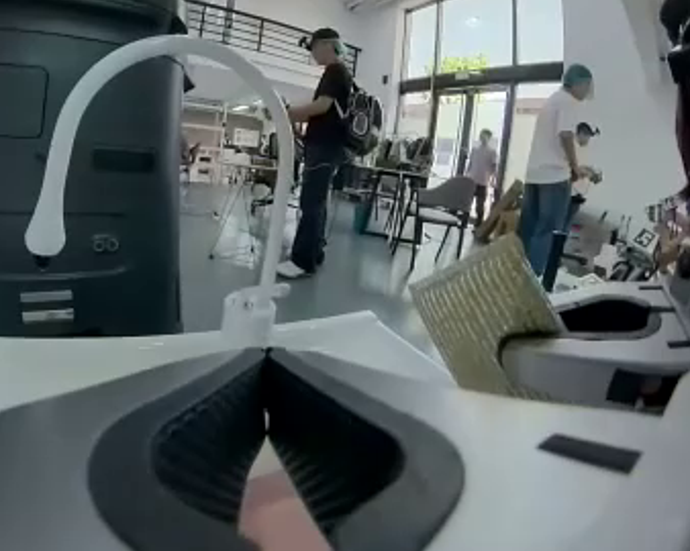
[request] the depth at the spot at pixel (x=527, y=125)?
[reply] Approx. 439.8 centimeters.
[request] Tell me the distance between the spot at pixel (x=303, y=356) and the spot at pixel (x=256, y=31).
[reply] Approx. 688.7 centimeters.
[request] What is the distance between the camera and the spot at pixel (x=86, y=56)?
[reply] Approx. 30.0 centimeters.
[request] Is the spot at pixel (x=68, y=290) or is the spot at pixel (x=533, y=311) the farther one from the camera?
[reply] The spot at pixel (x=68, y=290).
